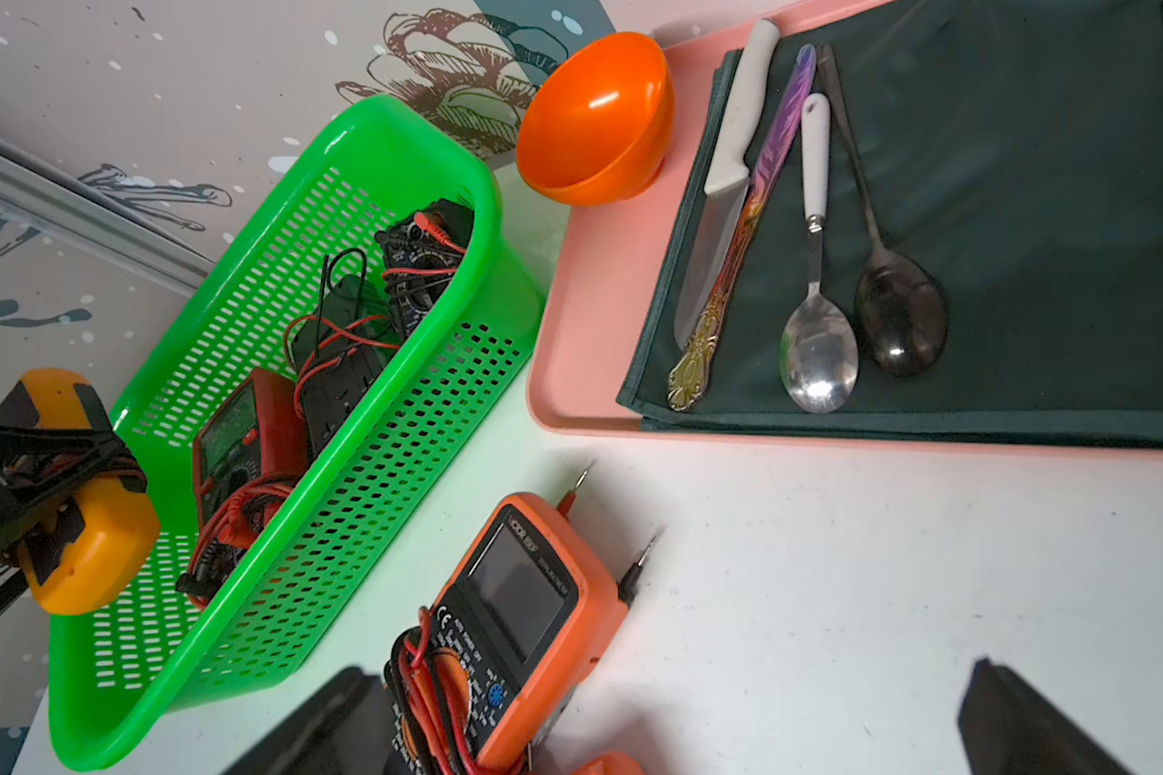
The green basket at (346, 523) has a depth from the camera of 35 centimeters.
Tip to tip, the green basket at (346, 523) measures about 37 centimeters.
